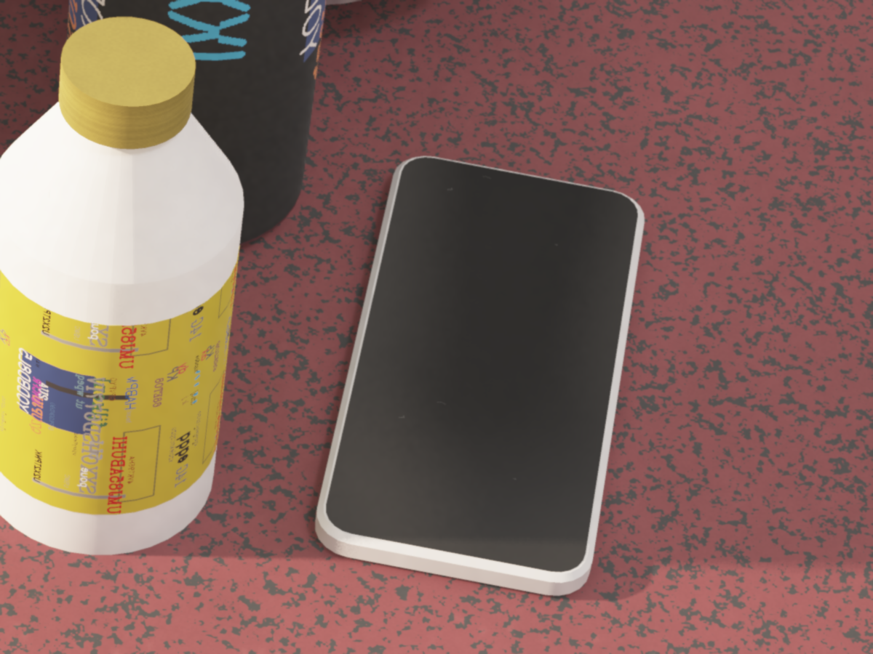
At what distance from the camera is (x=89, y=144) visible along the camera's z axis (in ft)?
2.651

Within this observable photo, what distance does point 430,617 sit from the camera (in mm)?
881

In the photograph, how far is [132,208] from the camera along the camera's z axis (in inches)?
31.92

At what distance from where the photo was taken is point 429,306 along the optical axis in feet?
3.097

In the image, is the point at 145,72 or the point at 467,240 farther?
the point at 467,240

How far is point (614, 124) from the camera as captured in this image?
101.5cm

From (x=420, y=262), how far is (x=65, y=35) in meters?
0.133

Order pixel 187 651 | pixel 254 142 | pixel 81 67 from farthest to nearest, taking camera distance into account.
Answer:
1. pixel 254 142
2. pixel 187 651
3. pixel 81 67

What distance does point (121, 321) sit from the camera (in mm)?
824

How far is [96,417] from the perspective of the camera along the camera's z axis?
846mm

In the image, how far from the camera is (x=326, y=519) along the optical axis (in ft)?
2.915

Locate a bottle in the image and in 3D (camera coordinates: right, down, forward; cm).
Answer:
[114,298], at (-7.3, -0.7, 81.8)

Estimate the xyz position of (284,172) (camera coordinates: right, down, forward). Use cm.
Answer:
(-4.0, -4.1, 95.0)

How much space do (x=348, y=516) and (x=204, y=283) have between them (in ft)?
0.294

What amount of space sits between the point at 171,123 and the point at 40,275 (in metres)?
0.048

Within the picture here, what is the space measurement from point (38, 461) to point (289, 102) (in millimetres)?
127

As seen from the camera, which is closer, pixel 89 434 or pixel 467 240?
pixel 89 434

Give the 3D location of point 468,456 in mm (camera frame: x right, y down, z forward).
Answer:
(8, 33, 908)
